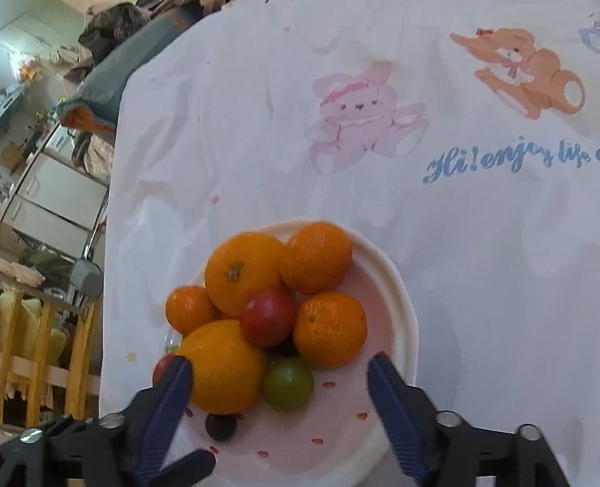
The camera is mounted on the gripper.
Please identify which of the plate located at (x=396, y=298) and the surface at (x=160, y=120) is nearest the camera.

the plate located at (x=396, y=298)

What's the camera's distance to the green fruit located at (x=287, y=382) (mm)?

159mm

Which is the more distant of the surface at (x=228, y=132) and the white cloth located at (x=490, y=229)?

the surface at (x=228, y=132)

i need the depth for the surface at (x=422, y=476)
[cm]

5.6cm

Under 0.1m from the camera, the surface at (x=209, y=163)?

no

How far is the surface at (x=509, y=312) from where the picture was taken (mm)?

123mm

